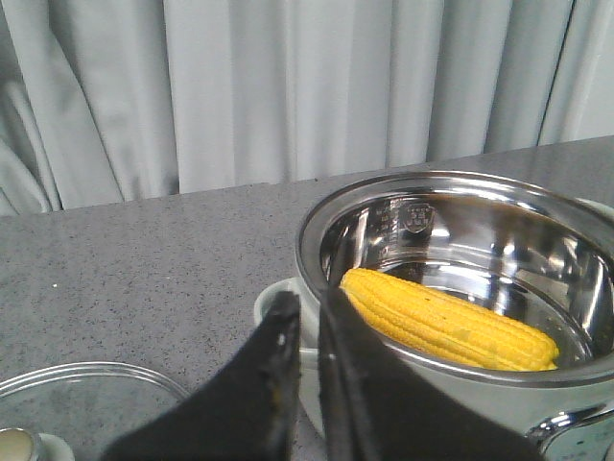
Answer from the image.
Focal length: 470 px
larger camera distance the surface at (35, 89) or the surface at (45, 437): The surface at (35, 89)
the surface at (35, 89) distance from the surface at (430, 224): 47.5 centimetres
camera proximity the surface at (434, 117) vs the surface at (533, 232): The surface at (533, 232)
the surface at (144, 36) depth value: 57.4 centimetres
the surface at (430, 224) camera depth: 42.7 centimetres
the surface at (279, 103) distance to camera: 68.1 centimetres
